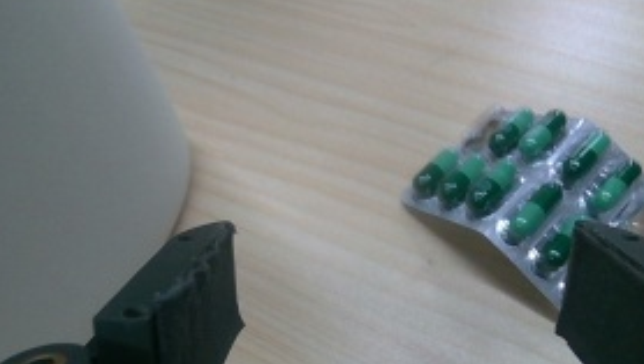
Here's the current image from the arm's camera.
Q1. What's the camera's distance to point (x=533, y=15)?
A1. 227mm

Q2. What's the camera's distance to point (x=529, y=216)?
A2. 147mm

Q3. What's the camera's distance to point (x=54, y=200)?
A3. 138mm

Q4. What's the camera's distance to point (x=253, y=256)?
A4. 180mm

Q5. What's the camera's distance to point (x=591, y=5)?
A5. 224mm

